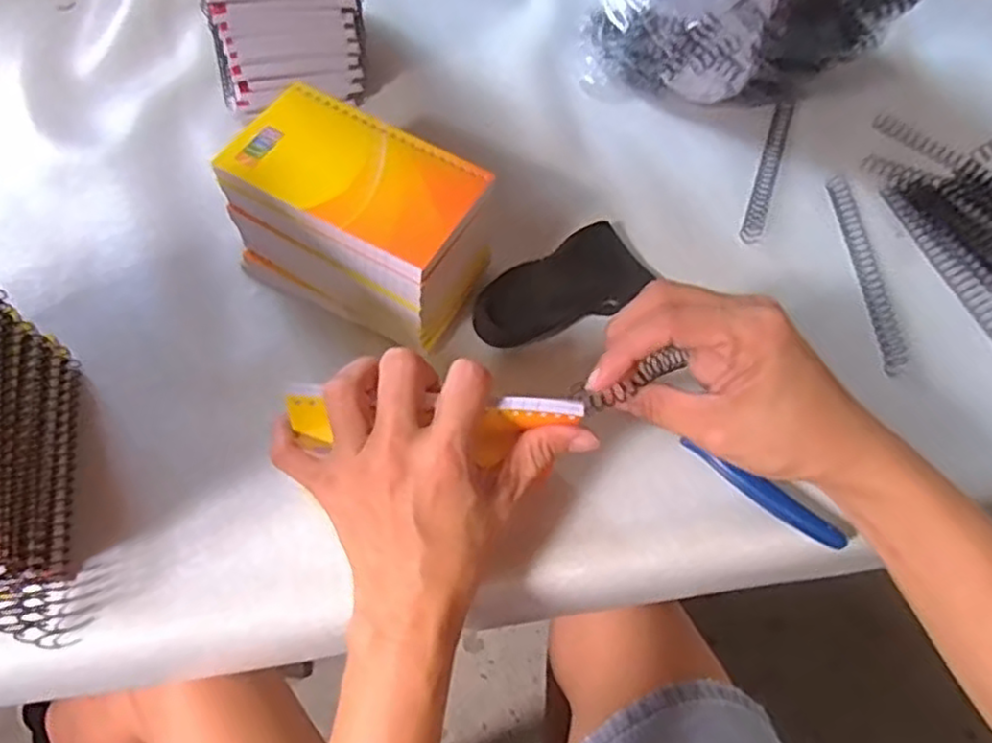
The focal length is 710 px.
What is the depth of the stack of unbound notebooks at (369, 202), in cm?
41.2
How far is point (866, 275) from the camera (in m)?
0.465
